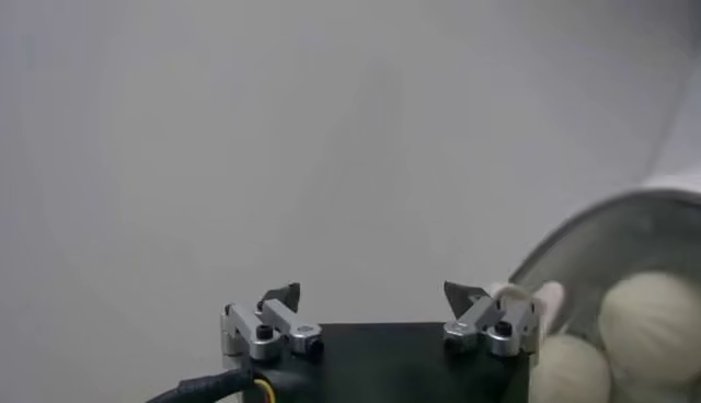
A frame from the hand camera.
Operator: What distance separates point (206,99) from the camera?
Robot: 0.616 m
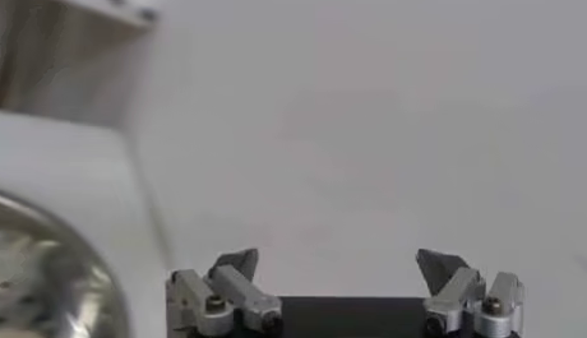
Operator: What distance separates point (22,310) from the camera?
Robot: 0.345 m
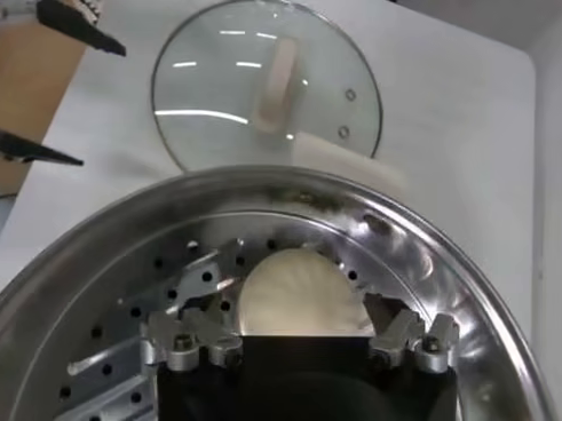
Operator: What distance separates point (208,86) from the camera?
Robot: 0.443 m
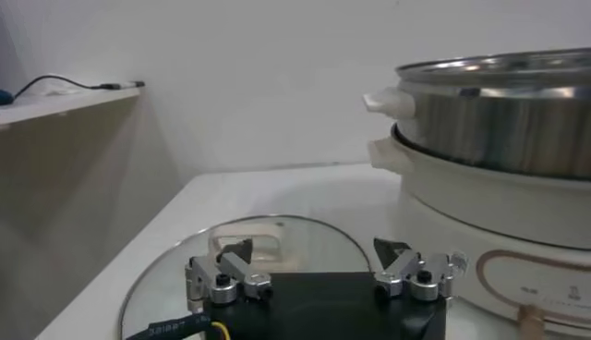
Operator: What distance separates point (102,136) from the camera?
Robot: 0.694 m
